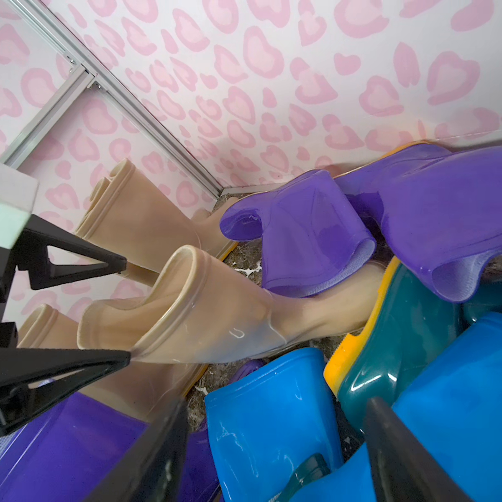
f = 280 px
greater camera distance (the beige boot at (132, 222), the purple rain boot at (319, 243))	the beige boot
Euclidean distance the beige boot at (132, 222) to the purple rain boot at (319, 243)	32.4 cm
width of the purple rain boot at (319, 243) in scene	15.3 cm
